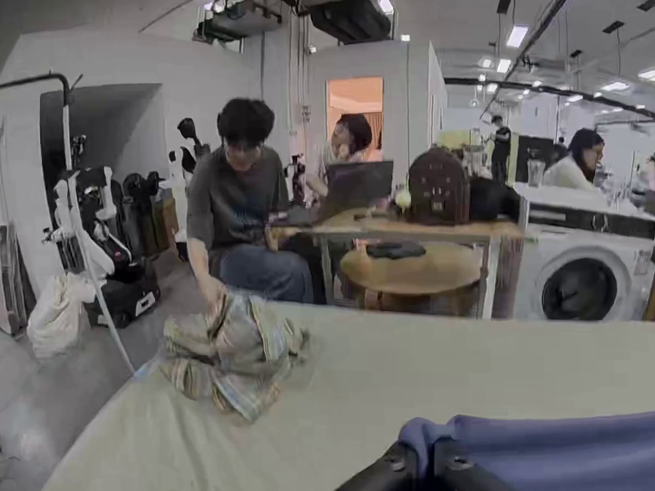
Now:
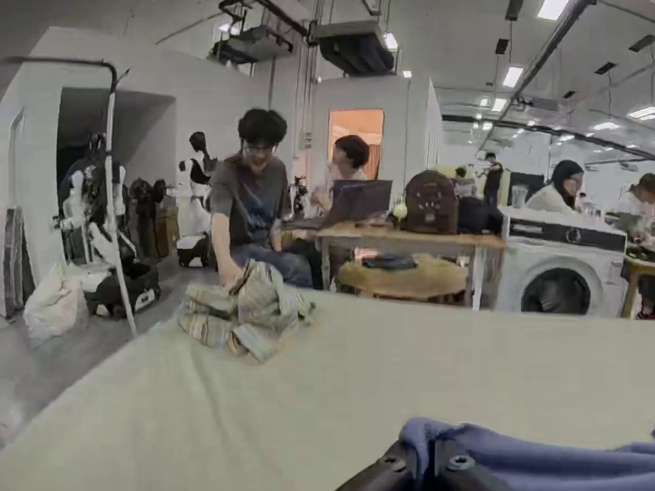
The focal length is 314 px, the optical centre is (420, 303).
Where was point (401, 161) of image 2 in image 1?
[404, 129]
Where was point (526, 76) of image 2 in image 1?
[531, 36]
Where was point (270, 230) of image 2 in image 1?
[263, 227]
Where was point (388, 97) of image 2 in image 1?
[386, 63]
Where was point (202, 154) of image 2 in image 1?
[192, 141]
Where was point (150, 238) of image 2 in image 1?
[148, 233]
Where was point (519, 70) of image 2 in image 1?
[523, 30]
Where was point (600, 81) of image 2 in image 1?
[608, 41]
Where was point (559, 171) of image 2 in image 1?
[577, 141]
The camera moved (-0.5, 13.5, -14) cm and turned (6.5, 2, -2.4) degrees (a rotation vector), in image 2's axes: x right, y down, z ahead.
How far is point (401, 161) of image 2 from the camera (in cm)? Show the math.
In image 1: (404, 129)
Lens distortion: too large to triangulate
Depth by eye ≈ 570.9 cm
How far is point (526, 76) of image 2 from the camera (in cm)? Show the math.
In image 1: (531, 36)
Lens distortion: too large to triangulate
Depth by eye ≈ 553.8 cm
